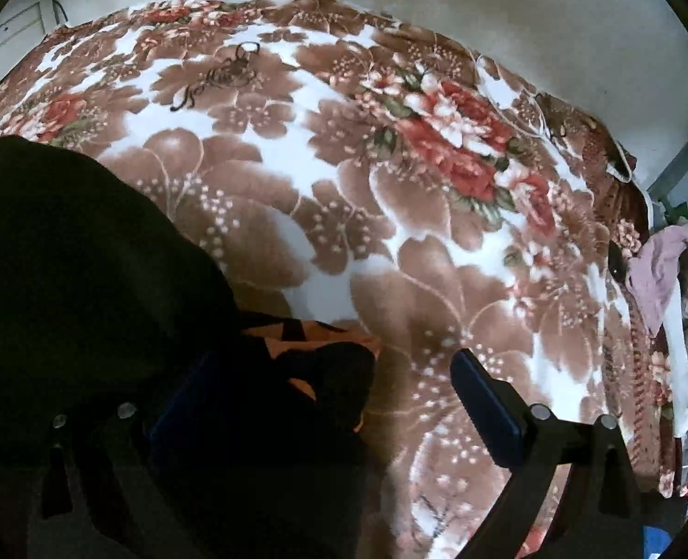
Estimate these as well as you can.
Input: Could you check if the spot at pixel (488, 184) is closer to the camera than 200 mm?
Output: no
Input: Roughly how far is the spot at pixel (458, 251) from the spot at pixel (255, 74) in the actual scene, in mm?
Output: 329 mm
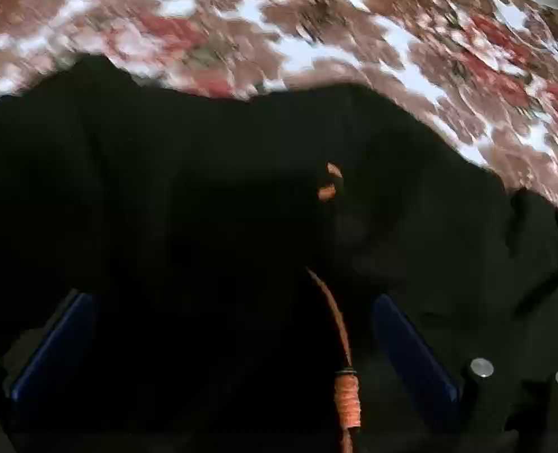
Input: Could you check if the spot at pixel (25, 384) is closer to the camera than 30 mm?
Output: no
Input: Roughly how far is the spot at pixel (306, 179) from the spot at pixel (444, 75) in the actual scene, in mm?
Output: 355 mm
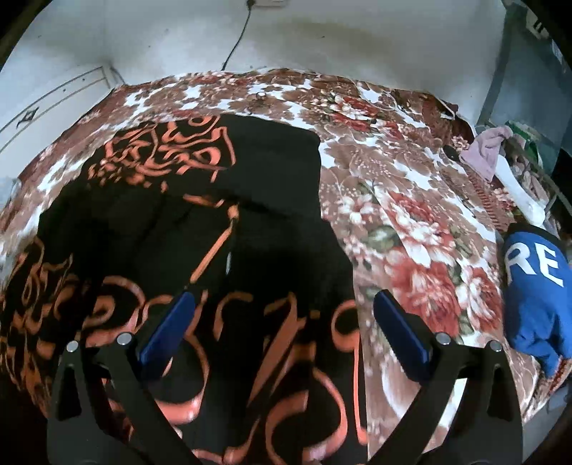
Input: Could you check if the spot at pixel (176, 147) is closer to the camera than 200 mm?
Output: no
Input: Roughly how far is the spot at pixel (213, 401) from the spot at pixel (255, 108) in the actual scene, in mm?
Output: 725 mm
